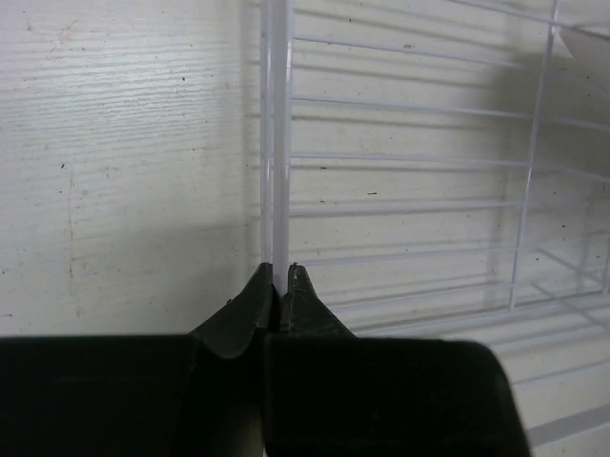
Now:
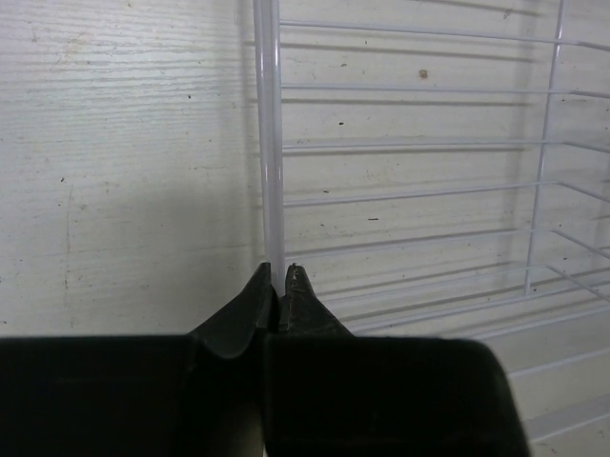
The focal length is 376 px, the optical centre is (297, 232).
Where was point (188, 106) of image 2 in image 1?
[183, 88]
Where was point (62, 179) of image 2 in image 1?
[62, 165]
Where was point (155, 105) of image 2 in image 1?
[151, 88]
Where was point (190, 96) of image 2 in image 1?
[184, 78]
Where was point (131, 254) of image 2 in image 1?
[134, 239]
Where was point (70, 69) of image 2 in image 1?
[65, 56]
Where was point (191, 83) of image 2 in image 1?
[184, 65]
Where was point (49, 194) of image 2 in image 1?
[49, 181]
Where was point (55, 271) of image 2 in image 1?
[59, 260]
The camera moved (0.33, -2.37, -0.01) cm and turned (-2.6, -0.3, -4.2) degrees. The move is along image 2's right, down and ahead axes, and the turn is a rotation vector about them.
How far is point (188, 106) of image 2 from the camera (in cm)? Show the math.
Same point in image 1: (183, 88)
Lens distortion: small
Without the rotation = (183, 88) rotated by (2.6, 0.3, 4.2) degrees = (195, 60)
Disparity in y = 60 − 106 = -46 px
Pixels from centre = 60 − 232 = -172 px
Depth = (focal length × move down − pixels from centre × move ahead) / disparity = (376 × (-2.37) − (-172) × (-0.01)) / (-46) = (-891.12 − 1.72) / (-46) = -892.84 / (-46) = 19.4 cm
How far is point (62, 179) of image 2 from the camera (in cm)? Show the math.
Same point in image 1: (62, 165)
Lens distortion: small
Without the rotation = (62, 165) rotated by (2.6, 0.3, 4.2) degrees = (69, 130)
Disparity in y = 130 − 179 = -49 px
Pixels from centre = 130 − 232 = -102 px
Depth = (focal length × move down − pixels from centre × move ahead) / disparity = (376 × (-2.37) − (-102) × (-0.01)) / (-49) = (-891.12 − 1.02) / (-49) = -892.14 / (-49) = 18.2 cm
